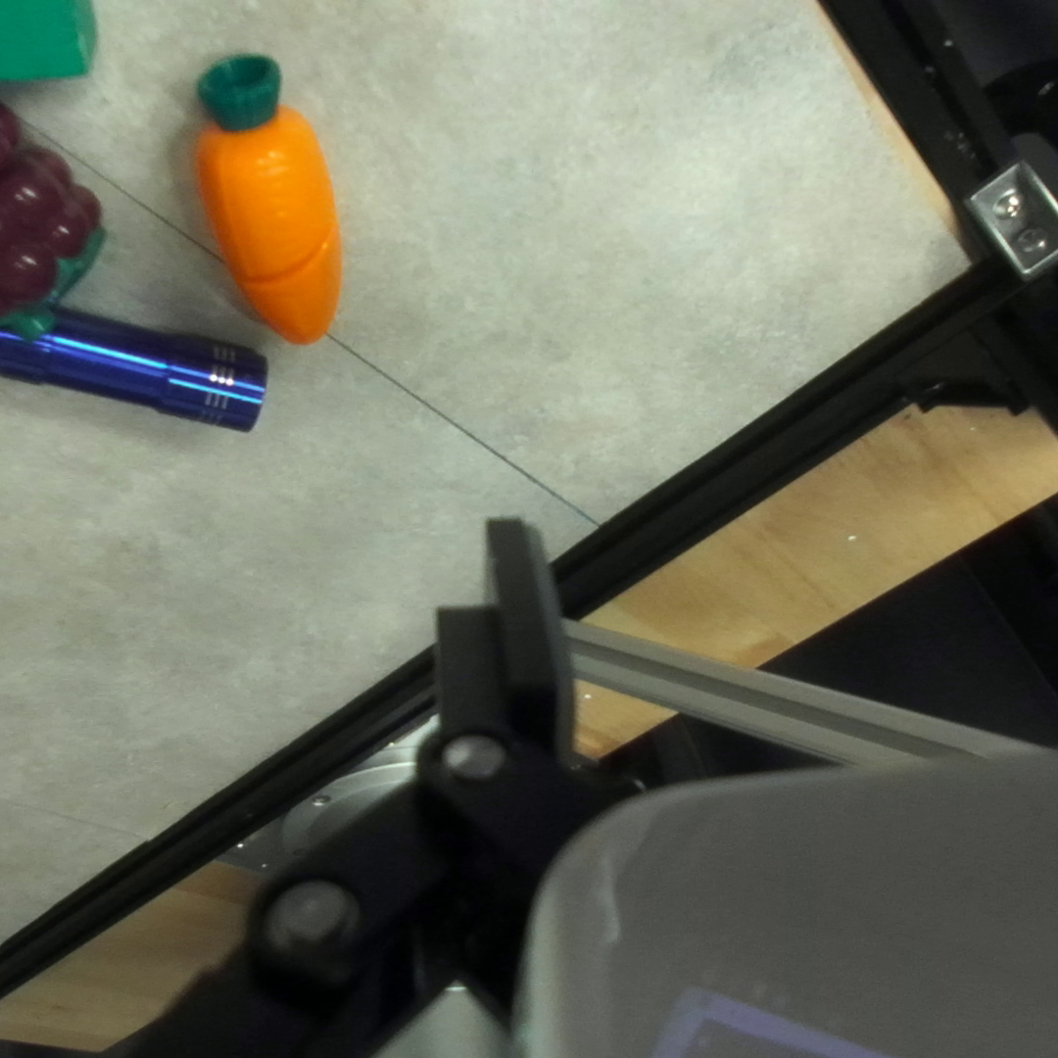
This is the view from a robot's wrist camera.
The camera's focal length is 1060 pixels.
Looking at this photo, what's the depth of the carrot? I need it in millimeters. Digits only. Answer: 267
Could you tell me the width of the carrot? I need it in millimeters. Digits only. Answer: 32
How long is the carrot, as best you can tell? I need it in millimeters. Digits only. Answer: 78
